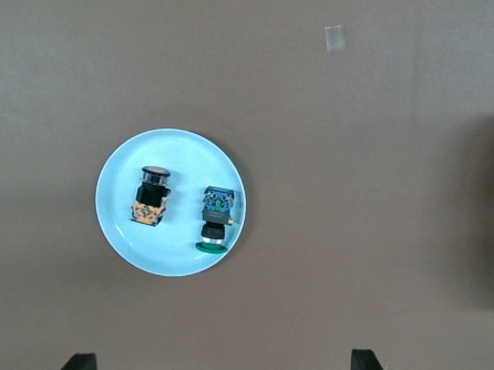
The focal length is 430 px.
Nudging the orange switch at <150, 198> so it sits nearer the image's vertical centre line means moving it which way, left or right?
Right.
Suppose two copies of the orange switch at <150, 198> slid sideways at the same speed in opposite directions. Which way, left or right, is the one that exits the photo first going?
Left.
